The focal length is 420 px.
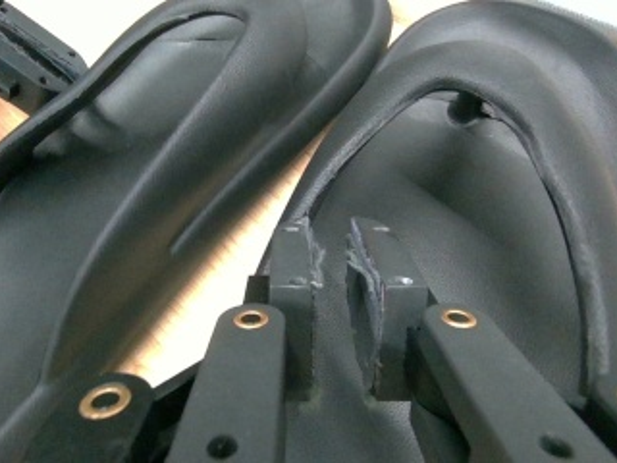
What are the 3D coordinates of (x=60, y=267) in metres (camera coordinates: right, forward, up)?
(-0.093, 0.154, -0.013)

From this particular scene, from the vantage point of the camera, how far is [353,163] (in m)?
0.176

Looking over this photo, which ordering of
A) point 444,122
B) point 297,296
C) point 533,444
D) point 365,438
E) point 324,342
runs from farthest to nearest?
point 444,122 → point 324,342 → point 365,438 → point 297,296 → point 533,444

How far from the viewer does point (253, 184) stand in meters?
0.176

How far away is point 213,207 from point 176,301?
0.134 ft

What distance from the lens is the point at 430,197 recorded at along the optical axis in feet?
0.533

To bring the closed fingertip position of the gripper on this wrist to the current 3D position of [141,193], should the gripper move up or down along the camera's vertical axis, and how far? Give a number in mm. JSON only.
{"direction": "up", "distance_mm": 19}

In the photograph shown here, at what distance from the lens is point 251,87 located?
0.499 feet

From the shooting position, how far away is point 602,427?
5.7 centimetres

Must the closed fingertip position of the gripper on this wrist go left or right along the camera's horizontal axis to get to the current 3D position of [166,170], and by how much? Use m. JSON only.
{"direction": "left", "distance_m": 0.055}

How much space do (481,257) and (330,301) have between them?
5.2 centimetres

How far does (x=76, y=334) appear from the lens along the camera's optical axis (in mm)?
138

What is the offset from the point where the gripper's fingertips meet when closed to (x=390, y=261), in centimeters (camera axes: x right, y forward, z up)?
(1.1, -2.8, 0.0)

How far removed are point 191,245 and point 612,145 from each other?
16.0 centimetres

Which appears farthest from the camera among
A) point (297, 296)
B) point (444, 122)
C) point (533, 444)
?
point (444, 122)

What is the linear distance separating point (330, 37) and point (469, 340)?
6.48 inches

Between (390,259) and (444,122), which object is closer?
(390,259)

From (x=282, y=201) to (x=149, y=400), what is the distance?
12.8 centimetres

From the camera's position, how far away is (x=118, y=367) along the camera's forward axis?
160mm

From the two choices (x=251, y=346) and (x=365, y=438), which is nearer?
(x=251, y=346)

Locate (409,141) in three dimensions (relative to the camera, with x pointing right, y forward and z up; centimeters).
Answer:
(4.1, 17.3, 3.7)

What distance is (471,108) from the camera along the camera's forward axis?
0.553 feet

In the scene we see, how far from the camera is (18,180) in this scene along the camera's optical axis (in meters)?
0.169

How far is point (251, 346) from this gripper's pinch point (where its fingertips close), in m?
0.051

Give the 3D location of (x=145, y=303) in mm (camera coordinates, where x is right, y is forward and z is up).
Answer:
(-64, 161, -28)

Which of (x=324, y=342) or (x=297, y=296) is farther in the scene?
(x=324, y=342)

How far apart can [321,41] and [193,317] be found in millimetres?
133
